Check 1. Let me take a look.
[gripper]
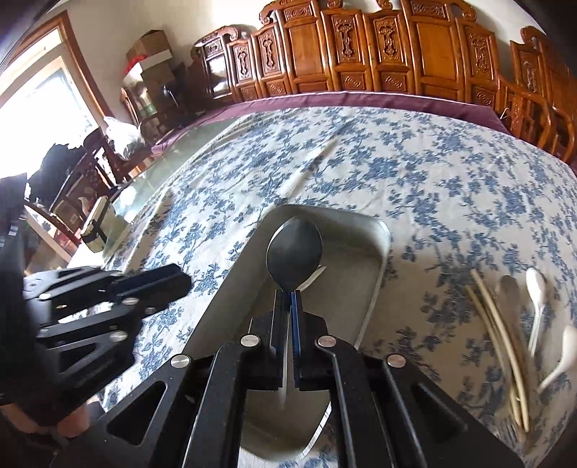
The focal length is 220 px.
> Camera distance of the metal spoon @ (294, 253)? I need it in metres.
about 0.131 meters
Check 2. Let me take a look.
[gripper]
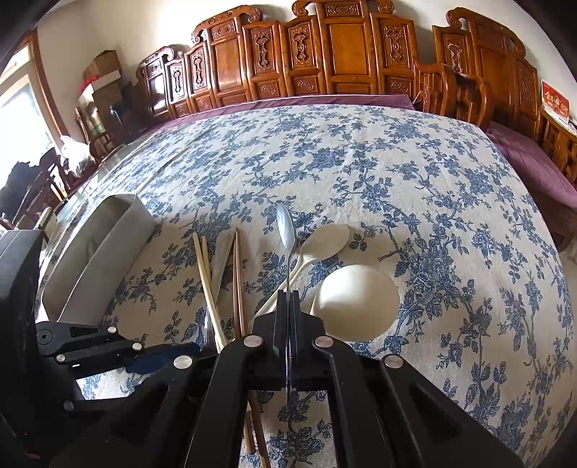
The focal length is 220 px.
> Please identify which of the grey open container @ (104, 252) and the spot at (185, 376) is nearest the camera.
the spot at (185, 376)
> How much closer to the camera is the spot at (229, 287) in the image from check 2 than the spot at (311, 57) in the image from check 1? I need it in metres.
0.715 meters
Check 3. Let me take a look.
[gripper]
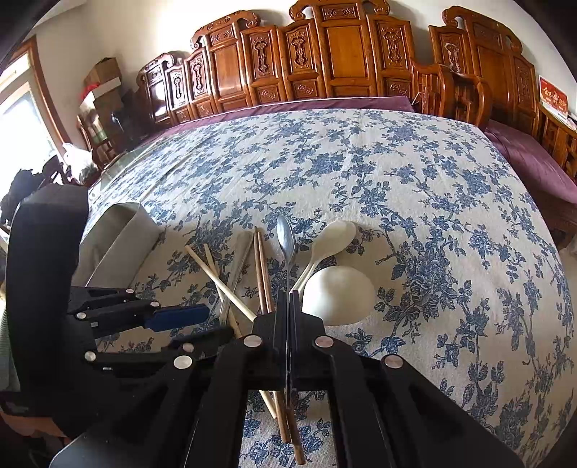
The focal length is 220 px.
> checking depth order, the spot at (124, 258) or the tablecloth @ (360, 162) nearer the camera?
the spot at (124, 258)
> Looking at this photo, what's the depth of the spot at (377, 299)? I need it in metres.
about 0.163 meters
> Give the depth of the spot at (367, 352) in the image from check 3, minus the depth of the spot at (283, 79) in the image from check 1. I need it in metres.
-0.934 meters
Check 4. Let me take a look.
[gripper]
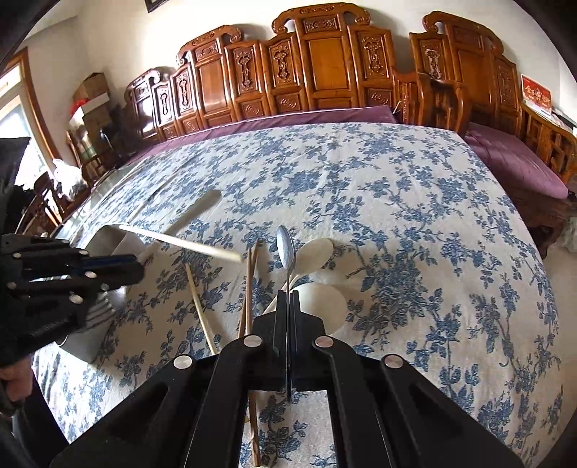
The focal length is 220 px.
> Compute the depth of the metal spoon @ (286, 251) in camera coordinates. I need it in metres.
about 0.163 meters
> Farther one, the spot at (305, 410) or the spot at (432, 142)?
the spot at (432, 142)
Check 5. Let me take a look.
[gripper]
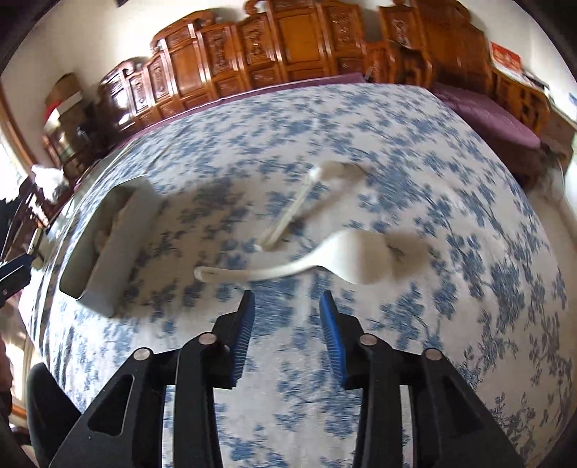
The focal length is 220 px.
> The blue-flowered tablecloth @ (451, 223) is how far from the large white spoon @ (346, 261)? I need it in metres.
about 0.129 meters
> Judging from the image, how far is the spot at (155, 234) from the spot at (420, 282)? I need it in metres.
about 0.315 meters
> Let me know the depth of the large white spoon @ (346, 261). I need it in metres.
about 0.164 meters
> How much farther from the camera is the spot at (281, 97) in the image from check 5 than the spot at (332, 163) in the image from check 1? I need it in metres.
0.150 meters
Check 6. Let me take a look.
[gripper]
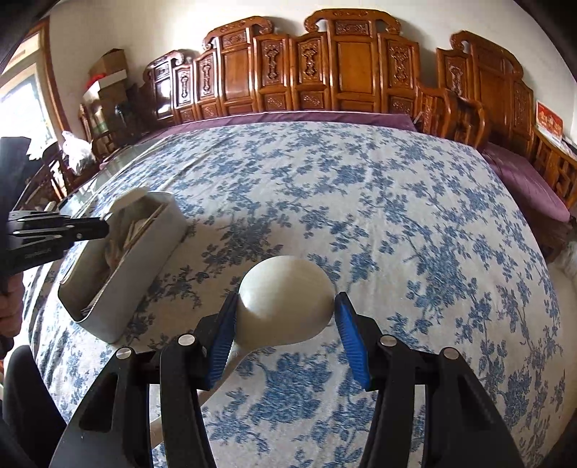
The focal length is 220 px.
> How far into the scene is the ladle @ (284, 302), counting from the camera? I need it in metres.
about 0.108 meters
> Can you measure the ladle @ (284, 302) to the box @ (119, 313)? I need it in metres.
about 0.202 meters
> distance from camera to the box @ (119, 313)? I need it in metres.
about 0.182 meters
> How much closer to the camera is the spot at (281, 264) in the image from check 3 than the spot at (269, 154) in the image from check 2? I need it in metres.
0.127 meters
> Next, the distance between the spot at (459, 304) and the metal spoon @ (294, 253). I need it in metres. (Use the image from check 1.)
about 0.172 meters
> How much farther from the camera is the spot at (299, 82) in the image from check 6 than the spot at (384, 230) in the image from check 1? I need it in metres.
0.819 meters
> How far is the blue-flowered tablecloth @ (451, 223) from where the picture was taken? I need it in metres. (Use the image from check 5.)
about 0.183 meters
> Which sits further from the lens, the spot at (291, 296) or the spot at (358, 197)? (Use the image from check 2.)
the spot at (358, 197)
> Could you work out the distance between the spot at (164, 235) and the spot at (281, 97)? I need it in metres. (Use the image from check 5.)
about 0.461 meters
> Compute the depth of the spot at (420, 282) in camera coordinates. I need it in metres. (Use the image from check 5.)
about 0.160 meters
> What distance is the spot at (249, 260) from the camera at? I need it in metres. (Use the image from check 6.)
about 0.241 meters
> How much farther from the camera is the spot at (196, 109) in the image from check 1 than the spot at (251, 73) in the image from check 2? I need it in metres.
0.483 meters
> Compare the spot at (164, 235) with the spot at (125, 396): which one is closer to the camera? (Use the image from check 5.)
the spot at (125, 396)
